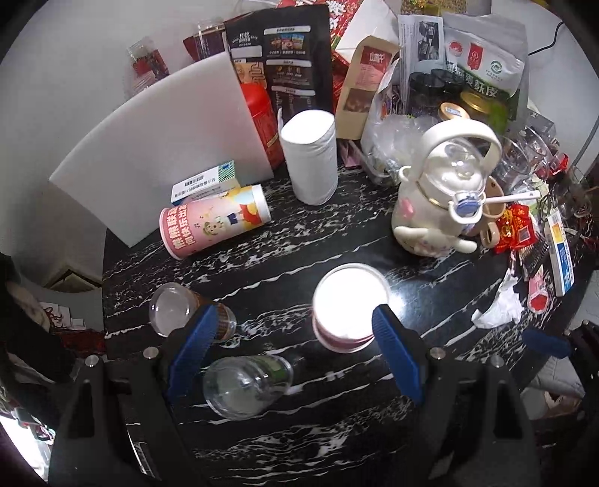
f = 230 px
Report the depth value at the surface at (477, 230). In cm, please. 26.9
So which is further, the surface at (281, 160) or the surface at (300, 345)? surface at (281, 160)
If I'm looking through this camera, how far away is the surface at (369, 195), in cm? 37.0
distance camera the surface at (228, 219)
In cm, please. 32.4
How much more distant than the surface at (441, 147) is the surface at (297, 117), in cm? 9.5
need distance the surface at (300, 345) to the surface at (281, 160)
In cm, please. 32.8
